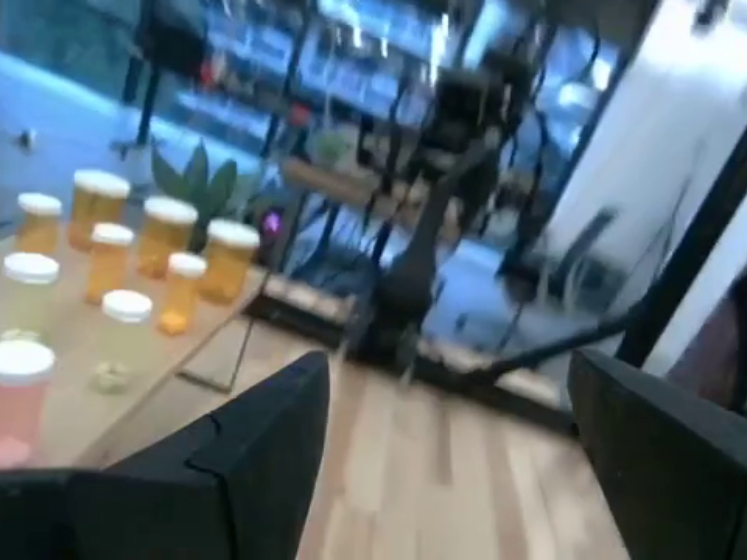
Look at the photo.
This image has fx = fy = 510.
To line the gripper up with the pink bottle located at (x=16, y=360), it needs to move 0.185 meters to the left.
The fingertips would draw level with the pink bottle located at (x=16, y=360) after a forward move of 0.102 meters.
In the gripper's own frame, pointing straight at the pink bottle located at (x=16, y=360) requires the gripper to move down.
